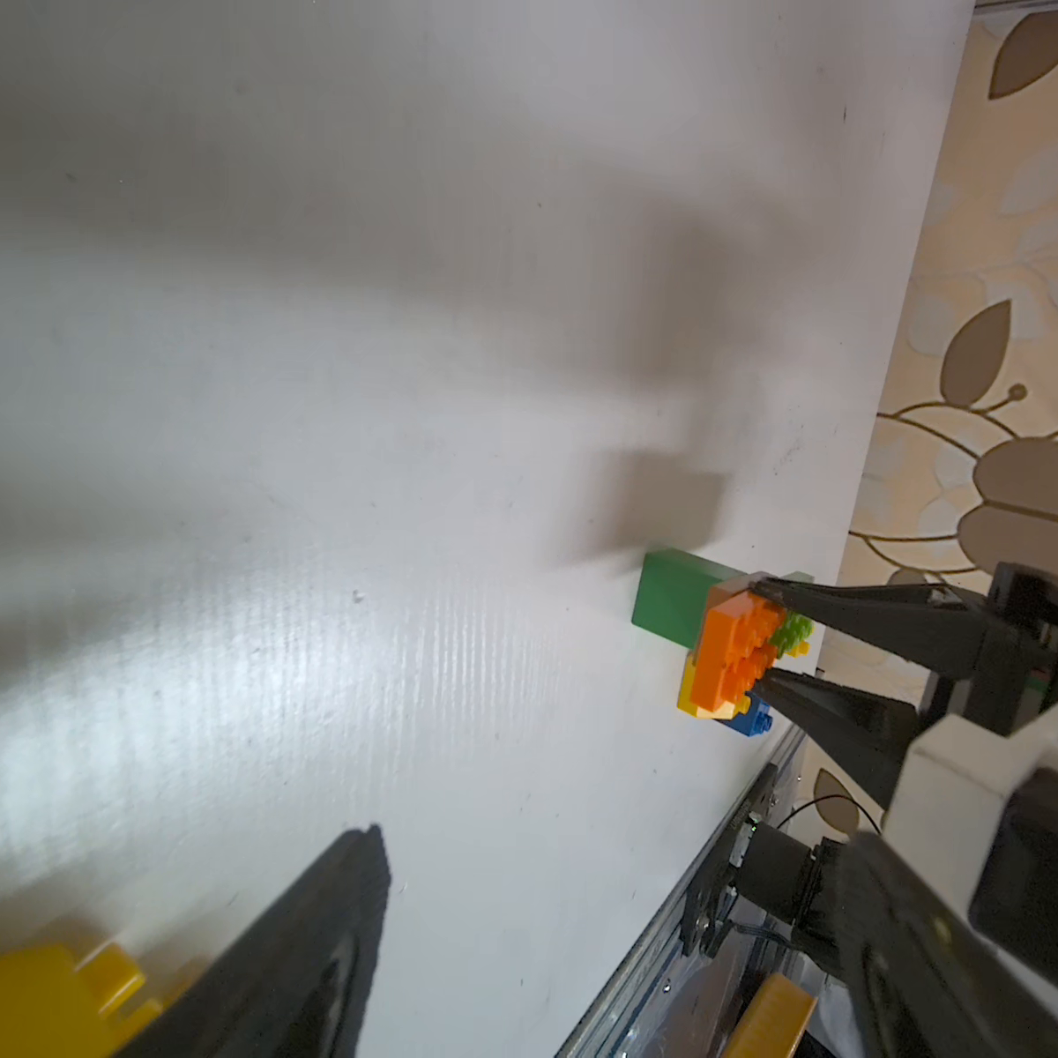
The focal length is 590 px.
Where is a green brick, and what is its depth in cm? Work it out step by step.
Position in the image: (676, 578)
Endpoints: (661, 635), (697, 556)
Apparent size = sqrt((697 - 661)^2 + (635 - 556)^2) = 87 px
Physical size ≈ 3.7 cm
Distance from the camera = focal length * physical size / apparent size = 590 * 3.7 / 87 = 25.1 cm
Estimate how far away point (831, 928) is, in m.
0.470
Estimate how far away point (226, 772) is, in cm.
12.4
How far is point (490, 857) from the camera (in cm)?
21.8
